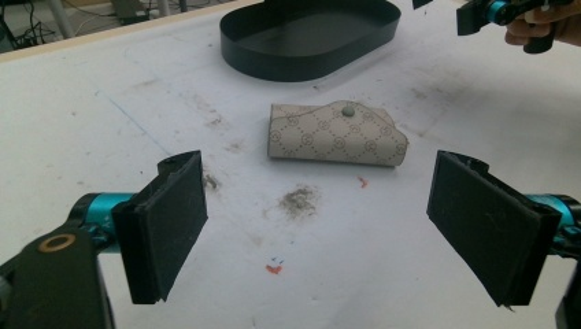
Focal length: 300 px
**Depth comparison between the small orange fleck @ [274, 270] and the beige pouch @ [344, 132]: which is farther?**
the beige pouch

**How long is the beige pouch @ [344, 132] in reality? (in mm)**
104 mm

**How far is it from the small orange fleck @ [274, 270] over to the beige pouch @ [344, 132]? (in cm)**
12 cm

